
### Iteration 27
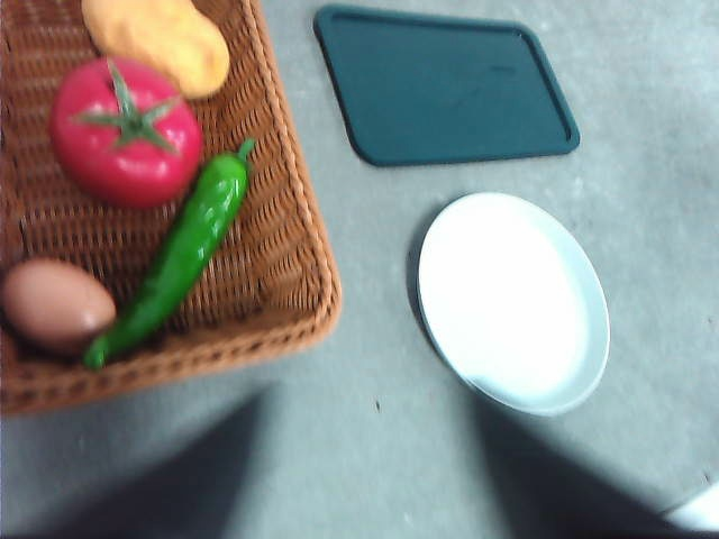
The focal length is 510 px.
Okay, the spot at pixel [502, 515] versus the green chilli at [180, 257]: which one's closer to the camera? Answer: the spot at pixel [502, 515]

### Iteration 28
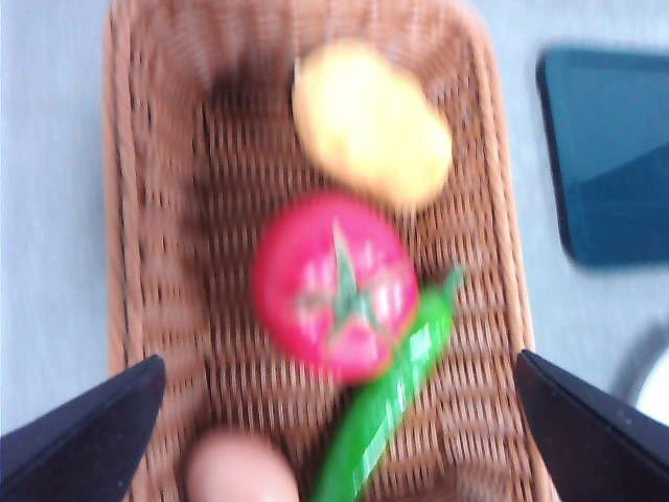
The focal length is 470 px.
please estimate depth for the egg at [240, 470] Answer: about 21.8 centimetres

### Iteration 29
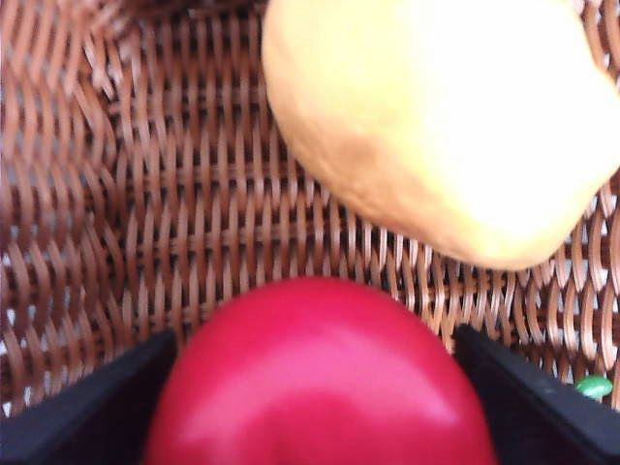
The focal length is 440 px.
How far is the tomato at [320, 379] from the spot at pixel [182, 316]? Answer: about 8.4 centimetres
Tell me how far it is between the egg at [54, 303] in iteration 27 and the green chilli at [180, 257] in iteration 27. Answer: about 7.1 centimetres

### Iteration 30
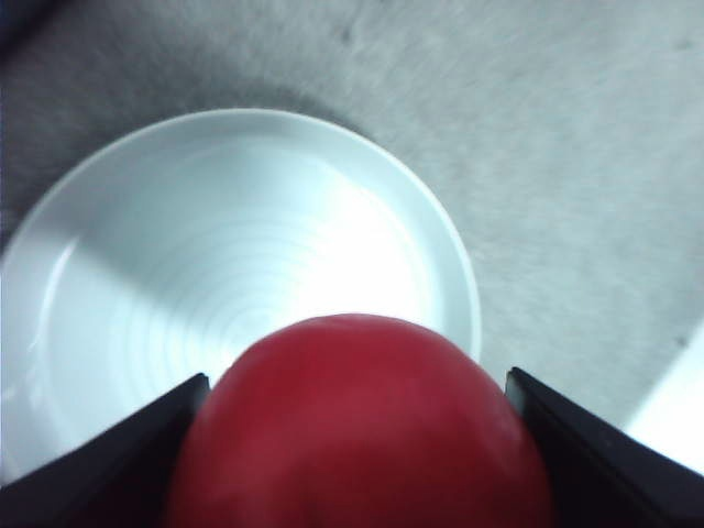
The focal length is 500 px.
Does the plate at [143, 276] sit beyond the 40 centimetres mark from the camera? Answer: no
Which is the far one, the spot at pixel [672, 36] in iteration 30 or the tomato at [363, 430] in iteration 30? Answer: the spot at pixel [672, 36] in iteration 30
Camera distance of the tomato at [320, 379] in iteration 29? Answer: about 7.7 centimetres
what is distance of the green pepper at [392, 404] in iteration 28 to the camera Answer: about 24.9 centimetres
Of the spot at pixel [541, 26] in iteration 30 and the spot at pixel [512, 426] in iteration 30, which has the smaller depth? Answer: the spot at pixel [512, 426] in iteration 30
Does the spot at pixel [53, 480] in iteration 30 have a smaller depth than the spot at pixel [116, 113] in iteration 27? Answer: yes
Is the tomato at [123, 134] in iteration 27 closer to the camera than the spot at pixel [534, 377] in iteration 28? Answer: no
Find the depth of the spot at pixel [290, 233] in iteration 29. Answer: about 15.0 centimetres
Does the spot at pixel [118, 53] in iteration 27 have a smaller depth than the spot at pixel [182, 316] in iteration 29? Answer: no
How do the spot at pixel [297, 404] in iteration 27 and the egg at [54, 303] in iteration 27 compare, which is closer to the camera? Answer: the egg at [54, 303] in iteration 27
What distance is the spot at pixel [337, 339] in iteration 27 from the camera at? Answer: about 36.7 centimetres
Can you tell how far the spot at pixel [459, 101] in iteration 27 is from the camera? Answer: about 50.4 centimetres
